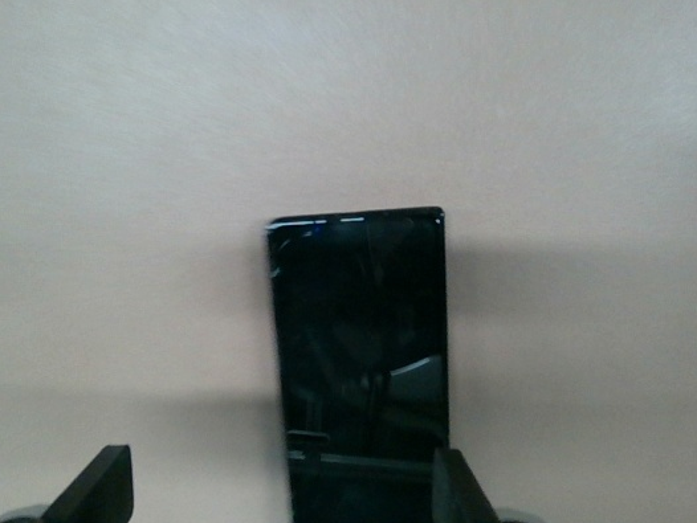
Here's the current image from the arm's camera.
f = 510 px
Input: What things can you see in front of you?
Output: A black phone, a pale surface, and your gripper's dark fingers.
Input: Compute the depth of the long black phone @ [362, 385] in camera coordinates. In inches, please. Digits only.
Output: 8.4
Input: Tell me the distance between the spot at [110, 118] and the long black phone @ [362, 385]. In inches, please. Digits only.
Output: 5.8
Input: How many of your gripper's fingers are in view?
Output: Two.
Input: Which one's nearer, the spot at [445, 499] or the spot at [592, 380]?
Output: spot at [445, 499]
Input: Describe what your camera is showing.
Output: A black phone with a glossy, reflective screen lies on a plain pale surface, with the dark tips of your gripper's two fingers at the bottom of the view.
Input: If I drew a straight line from the spot at [390, 482] to the spot at [445, 499], how long would it be in inches? Digits only.
Output: 3.7
